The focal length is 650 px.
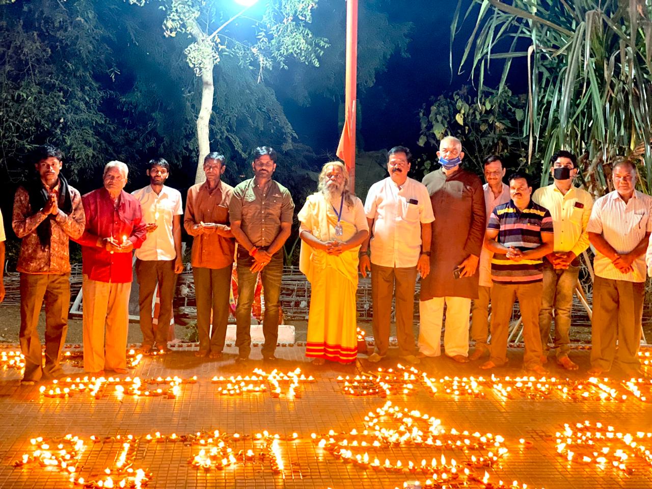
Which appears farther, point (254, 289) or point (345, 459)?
point (254, 289)

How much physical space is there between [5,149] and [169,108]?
284 centimetres

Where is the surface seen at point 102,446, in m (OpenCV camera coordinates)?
(-1.27, 1.15, 3.68)

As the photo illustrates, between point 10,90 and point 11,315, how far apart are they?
11.7 ft

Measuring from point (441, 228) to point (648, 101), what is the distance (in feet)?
6.70

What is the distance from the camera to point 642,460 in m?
3.67

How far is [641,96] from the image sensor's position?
17.5 feet

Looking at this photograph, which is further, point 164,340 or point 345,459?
point 164,340

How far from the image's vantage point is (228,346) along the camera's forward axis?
5.99m

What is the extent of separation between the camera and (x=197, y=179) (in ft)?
32.2

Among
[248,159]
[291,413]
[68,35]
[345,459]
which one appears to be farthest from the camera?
[248,159]

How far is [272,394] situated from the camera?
4.69 metres

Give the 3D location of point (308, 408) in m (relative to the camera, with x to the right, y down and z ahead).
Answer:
(-0.12, 1.12, 4.42)

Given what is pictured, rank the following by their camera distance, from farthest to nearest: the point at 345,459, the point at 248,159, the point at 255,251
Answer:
1. the point at 248,159
2. the point at 255,251
3. the point at 345,459

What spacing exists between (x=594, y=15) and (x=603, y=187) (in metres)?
1.61

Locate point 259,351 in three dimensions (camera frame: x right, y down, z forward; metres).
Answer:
(-0.59, 0.95, 5.81)

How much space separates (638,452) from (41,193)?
13.9 feet

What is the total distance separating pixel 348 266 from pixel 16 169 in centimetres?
792

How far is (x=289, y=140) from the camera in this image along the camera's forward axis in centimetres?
1286

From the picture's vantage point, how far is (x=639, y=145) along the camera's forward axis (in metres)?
5.80

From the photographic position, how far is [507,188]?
5809 mm

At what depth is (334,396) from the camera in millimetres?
4703

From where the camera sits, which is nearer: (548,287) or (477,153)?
(548,287)
